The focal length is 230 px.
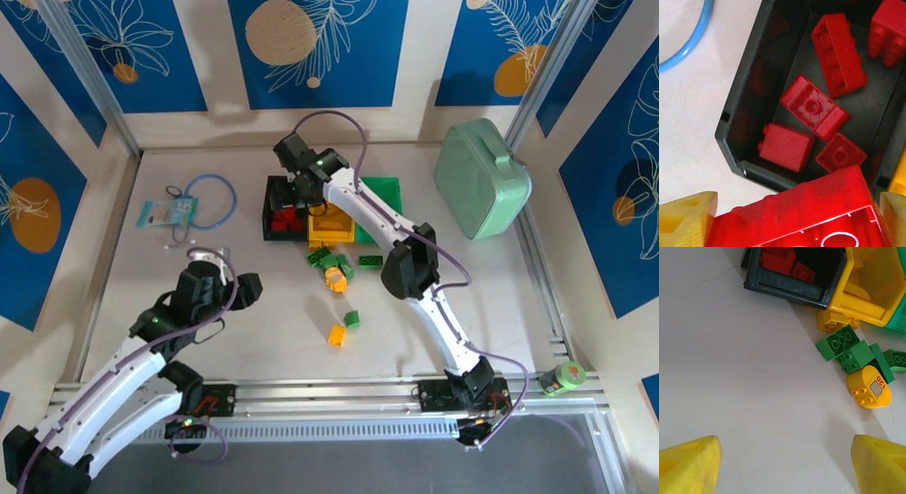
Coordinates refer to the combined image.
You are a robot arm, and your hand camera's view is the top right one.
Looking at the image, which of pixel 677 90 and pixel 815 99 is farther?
pixel 677 90

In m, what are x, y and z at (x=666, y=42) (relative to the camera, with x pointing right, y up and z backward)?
(-0.136, 0.095, -0.274)

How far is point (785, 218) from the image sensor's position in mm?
76

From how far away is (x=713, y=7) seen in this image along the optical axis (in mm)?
256

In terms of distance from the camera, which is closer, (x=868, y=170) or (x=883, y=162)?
(x=883, y=162)

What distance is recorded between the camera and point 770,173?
0.193 meters

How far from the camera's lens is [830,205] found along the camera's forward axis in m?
0.072

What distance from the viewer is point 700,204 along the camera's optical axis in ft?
0.268

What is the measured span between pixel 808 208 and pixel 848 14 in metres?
0.177

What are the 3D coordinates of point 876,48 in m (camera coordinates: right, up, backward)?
(0.074, 0.059, -0.176)

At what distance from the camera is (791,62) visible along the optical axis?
22.4 centimetres

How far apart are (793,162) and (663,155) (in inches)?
6.71

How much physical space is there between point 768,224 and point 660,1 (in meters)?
0.301

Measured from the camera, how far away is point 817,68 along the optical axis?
21.9 cm

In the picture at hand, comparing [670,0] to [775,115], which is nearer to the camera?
[775,115]

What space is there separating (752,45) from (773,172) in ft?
0.334

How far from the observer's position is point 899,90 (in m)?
0.168
